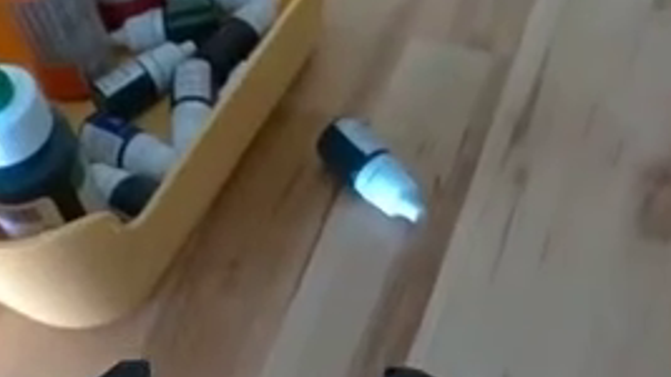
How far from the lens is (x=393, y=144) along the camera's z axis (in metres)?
0.34

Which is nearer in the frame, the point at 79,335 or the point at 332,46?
the point at 79,335

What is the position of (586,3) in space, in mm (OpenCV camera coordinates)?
(105, -78, 377)

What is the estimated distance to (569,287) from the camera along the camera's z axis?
0.29 meters

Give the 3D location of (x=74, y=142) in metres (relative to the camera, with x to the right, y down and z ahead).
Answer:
(-0.082, -0.015, 0.247)

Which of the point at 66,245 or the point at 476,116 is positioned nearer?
the point at 66,245

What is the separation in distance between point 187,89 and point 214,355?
11.1cm

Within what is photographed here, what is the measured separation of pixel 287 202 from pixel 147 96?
78mm

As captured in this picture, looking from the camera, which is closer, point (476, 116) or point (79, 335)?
point (79, 335)

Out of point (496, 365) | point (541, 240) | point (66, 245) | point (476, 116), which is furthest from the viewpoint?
point (476, 116)

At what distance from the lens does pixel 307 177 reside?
32.7cm

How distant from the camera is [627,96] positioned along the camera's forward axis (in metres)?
0.34

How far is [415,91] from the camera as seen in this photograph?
1.151 feet

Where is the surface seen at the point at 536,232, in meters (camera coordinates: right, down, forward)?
(0.071, 0.017, 0.307)

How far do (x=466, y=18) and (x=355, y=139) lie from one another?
96 millimetres

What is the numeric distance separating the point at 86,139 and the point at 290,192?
8.5 centimetres

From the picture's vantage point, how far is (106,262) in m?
0.24

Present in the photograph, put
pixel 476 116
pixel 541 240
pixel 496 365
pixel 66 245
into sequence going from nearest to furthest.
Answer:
pixel 66 245, pixel 496 365, pixel 541 240, pixel 476 116

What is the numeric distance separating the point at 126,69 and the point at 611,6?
0.681 feet

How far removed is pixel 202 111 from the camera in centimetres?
32.2

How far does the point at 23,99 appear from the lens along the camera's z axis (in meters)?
0.22

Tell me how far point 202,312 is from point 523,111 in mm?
151

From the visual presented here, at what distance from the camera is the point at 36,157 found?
22.9 centimetres
